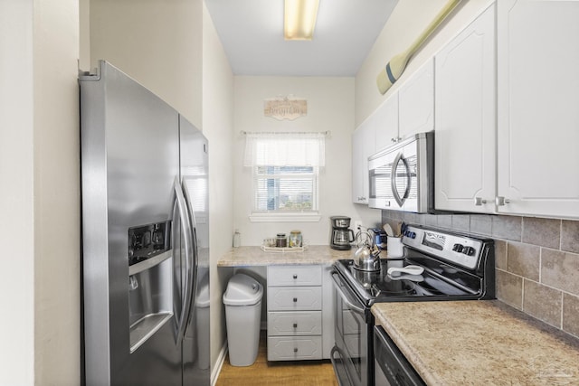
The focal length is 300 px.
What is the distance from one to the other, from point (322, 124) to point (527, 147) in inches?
97.6

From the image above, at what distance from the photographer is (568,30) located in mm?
724

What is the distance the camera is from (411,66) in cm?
187

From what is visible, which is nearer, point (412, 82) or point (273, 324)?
point (412, 82)

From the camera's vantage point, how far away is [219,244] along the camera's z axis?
2438 mm

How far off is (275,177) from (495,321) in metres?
2.38

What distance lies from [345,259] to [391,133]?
97 cm

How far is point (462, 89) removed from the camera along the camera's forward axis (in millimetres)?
1126

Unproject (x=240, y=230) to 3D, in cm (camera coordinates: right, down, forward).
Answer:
(-52, 39, 315)

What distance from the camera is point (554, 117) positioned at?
759 mm

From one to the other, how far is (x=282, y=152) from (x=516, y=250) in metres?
2.29

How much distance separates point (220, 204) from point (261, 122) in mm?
1136

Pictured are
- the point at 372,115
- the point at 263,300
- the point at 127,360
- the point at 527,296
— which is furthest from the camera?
the point at 263,300

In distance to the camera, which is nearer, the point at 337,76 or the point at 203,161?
the point at 203,161

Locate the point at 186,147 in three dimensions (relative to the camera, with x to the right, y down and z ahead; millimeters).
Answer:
(-458, -202, 1334)

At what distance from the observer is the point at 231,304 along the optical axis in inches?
93.4

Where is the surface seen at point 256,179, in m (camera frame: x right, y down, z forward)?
(-0.35, -0.14, 3.19)

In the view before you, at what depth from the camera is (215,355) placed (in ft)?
7.45

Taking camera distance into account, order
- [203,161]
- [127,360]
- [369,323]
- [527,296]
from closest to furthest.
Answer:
[127,360], [527,296], [369,323], [203,161]

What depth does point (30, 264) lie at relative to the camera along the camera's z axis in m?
0.63

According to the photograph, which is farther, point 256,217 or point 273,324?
point 256,217

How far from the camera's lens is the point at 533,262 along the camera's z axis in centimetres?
113

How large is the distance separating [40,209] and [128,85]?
421 millimetres
